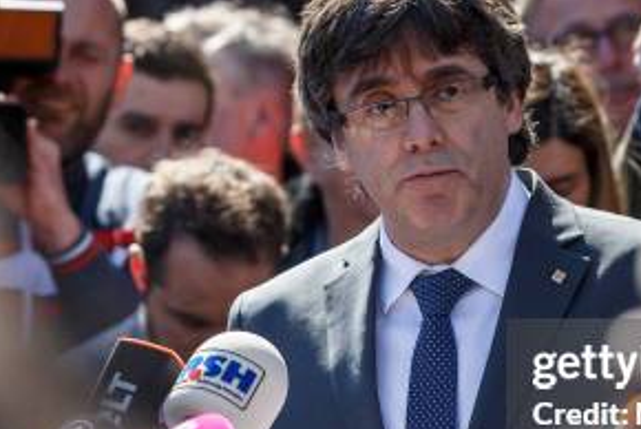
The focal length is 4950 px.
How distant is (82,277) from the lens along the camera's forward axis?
10171mm

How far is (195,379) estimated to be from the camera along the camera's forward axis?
5.62 meters

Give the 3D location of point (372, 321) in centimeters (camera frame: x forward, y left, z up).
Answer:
(715, -7, -15)

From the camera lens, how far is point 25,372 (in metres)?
3.10

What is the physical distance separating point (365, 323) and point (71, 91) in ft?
13.6

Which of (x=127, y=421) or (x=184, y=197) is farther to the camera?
(x=184, y=197)

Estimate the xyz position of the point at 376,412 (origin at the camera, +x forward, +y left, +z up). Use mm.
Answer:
(6885, -78, -275)

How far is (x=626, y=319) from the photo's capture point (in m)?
6.08

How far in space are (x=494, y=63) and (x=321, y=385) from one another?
61 centimetres

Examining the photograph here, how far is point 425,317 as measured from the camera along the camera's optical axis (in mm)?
7100

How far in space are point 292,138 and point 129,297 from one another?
4.33 feet

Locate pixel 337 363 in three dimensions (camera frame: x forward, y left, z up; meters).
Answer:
(7.06, -0.02, -0.21)

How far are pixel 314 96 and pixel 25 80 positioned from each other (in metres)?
2.40

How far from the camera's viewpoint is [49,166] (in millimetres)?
10446

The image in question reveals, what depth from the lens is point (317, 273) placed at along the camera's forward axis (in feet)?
24.2

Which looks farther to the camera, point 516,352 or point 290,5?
point 290,5

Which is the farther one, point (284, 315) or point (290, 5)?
point (290, 5)

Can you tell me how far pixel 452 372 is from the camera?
22.8 ft

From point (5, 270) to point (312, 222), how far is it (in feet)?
4.19

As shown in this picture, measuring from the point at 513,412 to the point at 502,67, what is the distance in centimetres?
89

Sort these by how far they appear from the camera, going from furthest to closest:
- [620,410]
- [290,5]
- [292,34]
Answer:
[290,5] > [292,34] > [620,410]

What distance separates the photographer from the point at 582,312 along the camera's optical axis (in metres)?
6.95

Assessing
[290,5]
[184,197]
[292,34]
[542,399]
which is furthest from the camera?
[290,5]
